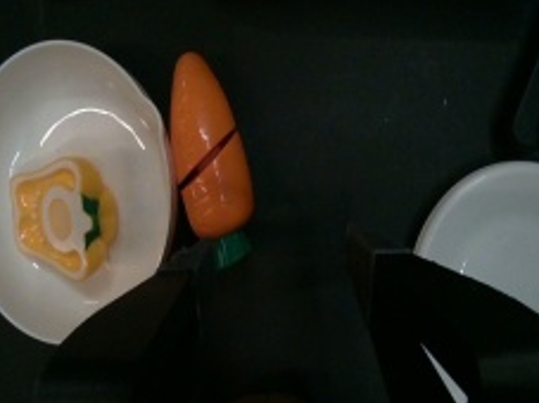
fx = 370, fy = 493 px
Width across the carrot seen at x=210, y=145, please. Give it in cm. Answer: approx. 3.3 centimeters
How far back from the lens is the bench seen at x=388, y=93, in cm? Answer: approx. 20.4 centimeters
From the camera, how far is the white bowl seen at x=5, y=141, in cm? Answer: approx. 20.5 centimeters
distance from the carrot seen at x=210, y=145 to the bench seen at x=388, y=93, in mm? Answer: approx. 101 millimeters
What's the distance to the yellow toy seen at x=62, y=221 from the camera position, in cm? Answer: approx. 19.3 centimeters
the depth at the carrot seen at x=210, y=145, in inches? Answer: approx. 6.9 inches
